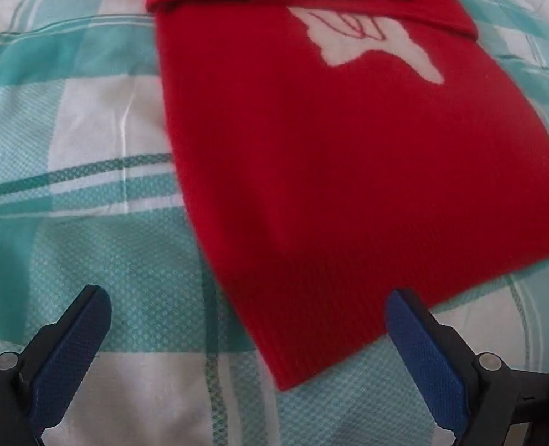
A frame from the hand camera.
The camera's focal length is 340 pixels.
Q: Checking: how far is the red knitted sweater at x=339, y=134 from my camera right now? (in centimeters)
A: About 18.7 centimetres.
Q: Which of the checked bedspread at x=1, y=112 or the point at x=8, y=19 is the shorter distance from the camera?
A: The checked bedspread at x=1, y=112 is closer.
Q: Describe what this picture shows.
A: A red garment with a pale design near its top lies on a teal and white plaid cloth, with two dark blue gripper fingers reaching in from the bottom corners.
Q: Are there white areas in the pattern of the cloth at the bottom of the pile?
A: Yes, there are.
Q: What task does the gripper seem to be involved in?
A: It seems to be handling or folding a piece of clothing.
